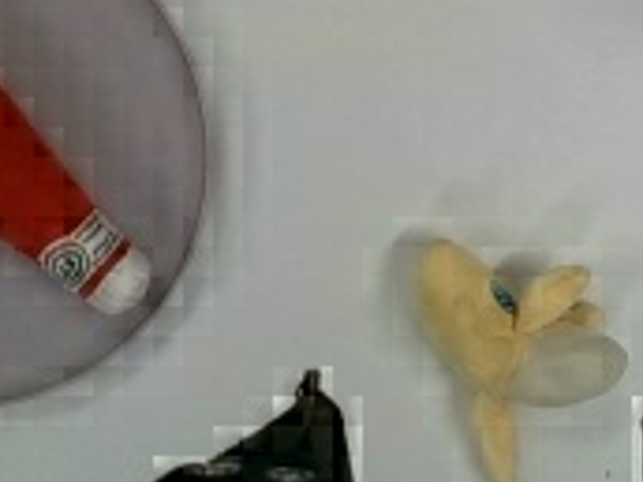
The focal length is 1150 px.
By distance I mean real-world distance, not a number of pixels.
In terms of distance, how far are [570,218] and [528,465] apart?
0.398 feet

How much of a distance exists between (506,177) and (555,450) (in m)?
0.134

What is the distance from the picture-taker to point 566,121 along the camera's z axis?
0.566 metres

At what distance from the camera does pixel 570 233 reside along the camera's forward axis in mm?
564

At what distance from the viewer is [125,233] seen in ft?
1.756

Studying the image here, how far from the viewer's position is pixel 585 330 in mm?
562

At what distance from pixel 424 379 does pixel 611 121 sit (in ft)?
0.508

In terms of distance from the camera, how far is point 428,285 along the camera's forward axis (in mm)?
550

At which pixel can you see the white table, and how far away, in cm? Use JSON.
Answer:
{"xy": [514, 24], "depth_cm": 56.5}

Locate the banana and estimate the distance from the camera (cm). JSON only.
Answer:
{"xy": [502, 345], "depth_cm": 55.3}

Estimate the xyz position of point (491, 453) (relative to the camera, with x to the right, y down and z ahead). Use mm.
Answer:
(82, 103, 560)

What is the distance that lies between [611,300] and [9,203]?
0.287m

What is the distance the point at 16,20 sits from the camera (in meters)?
0.540

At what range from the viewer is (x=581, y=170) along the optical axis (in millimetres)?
566

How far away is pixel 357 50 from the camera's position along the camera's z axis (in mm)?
562

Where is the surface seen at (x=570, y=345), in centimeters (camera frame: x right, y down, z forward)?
(11.9, 5.0, 56.0)
